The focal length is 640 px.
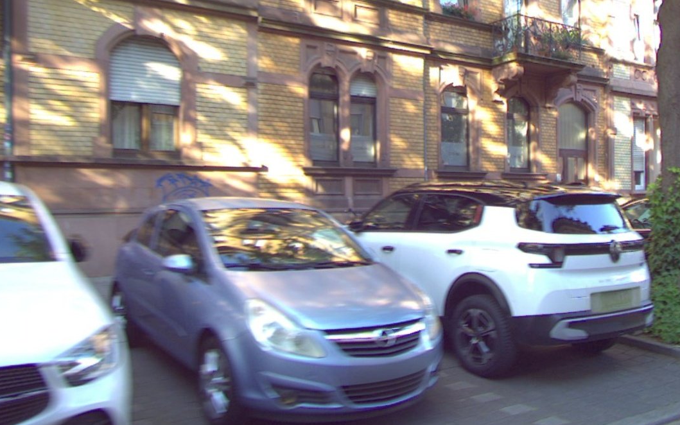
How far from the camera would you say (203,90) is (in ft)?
37.3

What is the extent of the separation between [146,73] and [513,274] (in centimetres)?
797

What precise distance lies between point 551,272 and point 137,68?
326 inches

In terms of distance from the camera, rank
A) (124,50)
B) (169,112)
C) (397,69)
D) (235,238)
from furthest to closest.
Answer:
(397,69) → (169,112) → (124,50) → (235,238)

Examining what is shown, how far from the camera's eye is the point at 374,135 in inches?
535

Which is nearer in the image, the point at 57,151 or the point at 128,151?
the point at 57,151

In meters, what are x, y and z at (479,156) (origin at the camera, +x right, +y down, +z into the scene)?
(3.35, -1.28, 15.08)

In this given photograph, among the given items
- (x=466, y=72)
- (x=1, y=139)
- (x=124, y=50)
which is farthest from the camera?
(x=466, y=72)

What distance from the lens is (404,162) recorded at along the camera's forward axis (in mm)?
13691

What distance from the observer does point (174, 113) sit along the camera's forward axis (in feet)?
37.4

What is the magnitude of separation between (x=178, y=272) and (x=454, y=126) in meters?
15.7

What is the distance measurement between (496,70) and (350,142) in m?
4.63

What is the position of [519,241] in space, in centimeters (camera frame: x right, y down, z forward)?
(152, 24, 533)

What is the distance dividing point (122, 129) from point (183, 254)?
23.4 feet

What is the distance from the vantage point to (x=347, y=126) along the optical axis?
12956 mm

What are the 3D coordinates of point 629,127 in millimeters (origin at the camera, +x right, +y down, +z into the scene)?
(8331, -2366, 17959)

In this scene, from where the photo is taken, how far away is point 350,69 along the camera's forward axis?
1294cm

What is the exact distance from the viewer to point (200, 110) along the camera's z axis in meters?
11.3

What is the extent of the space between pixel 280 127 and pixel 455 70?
15.8 ft

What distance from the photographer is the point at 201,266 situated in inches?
194

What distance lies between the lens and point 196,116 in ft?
37.0

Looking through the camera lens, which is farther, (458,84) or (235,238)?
(458,84)

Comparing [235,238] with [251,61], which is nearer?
[235,238]
